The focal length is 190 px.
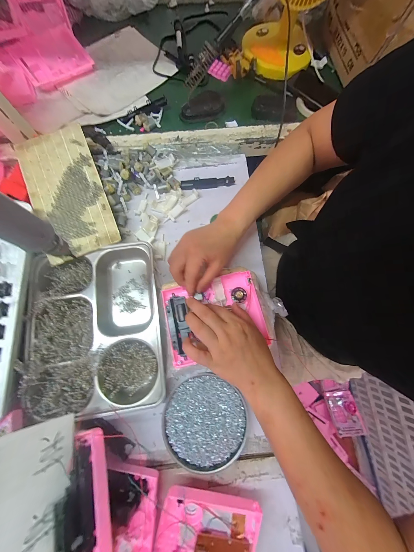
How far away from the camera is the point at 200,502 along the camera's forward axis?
0.849ft

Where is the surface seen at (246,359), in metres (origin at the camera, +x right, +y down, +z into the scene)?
(0.051, 0.110, 0.252)

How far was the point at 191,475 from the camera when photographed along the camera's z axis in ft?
0.985

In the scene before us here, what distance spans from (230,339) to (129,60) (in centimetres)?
79.5

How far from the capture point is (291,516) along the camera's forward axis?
29.5 cm

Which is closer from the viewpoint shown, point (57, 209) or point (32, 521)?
point (32, 521)

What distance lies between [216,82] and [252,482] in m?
0.859

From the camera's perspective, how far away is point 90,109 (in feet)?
1.527

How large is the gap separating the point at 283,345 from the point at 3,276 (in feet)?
1.708

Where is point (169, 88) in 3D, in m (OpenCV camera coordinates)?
(-0.098, -0.487, 0.500)

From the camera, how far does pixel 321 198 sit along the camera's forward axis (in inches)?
32.78

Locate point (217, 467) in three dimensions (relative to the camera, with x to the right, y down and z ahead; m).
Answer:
(0.015, 0.294, 0.296)

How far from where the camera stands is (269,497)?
29.9 cm

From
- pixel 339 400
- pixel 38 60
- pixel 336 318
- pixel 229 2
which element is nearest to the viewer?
pixel 336 318

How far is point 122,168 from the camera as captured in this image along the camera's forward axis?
40.8cm

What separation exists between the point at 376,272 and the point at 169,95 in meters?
0.627

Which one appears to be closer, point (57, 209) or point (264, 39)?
point (57, 209)

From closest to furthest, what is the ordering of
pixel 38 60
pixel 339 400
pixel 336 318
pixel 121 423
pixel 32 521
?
pixel 32 521 < pixel 121 423 < pixel 336 318 < pixel 38 60 < pixel 339 400

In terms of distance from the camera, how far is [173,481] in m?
0.291

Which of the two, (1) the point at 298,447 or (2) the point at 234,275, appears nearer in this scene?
(1) the point at 298,447

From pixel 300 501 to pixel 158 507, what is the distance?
188mm

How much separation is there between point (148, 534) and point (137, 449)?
92 mm

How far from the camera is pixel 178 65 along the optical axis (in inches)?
20.14
